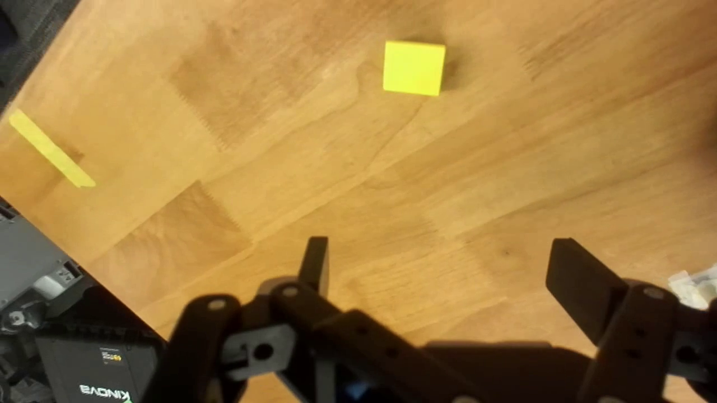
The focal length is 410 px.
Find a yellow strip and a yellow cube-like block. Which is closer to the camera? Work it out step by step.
Yellow strip: pixel (21, 122), depth ≈ 37.7 cm
Yellow cube-like block: pixel (414, 59), depth ≈ 23.6 cm
Comparison: 23.6 < 37.7
Closer to the camera: yellow cube-like block
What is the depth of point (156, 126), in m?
0.342
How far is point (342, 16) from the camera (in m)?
0.261
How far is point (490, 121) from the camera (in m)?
0.272
